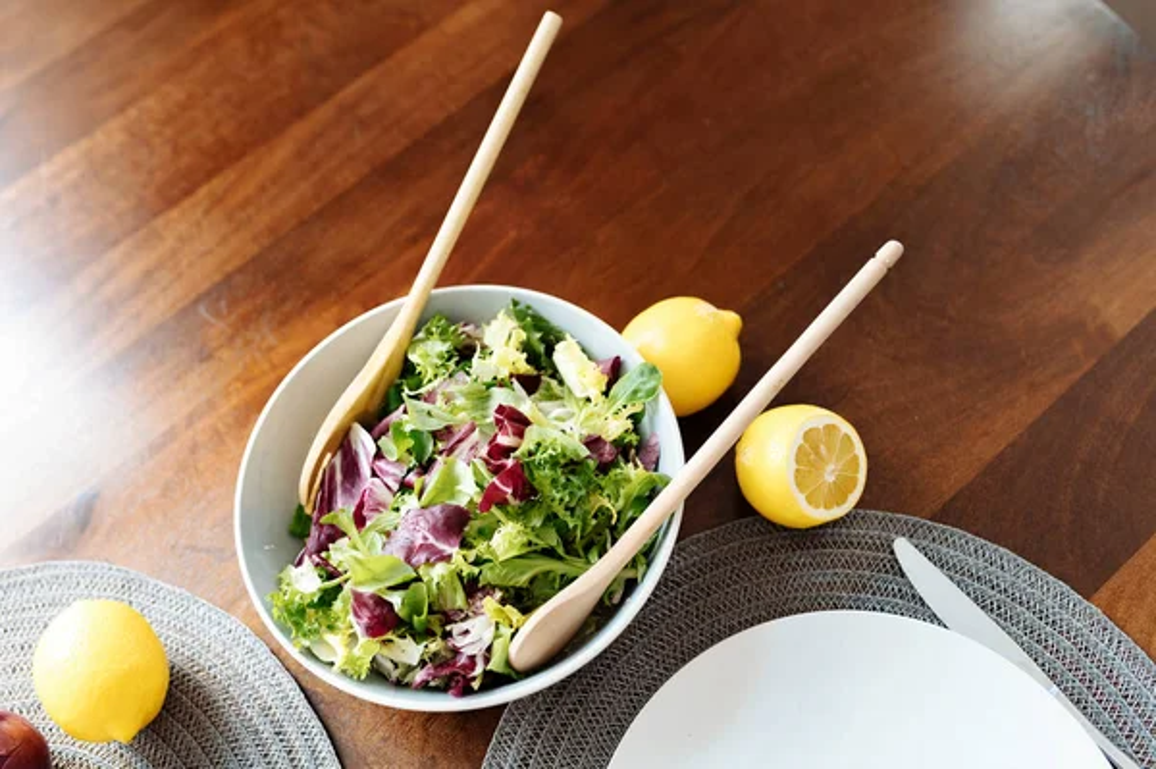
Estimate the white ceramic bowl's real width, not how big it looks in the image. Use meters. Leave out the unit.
0.241
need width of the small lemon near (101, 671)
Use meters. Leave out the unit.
0.067
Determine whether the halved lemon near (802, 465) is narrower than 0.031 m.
no
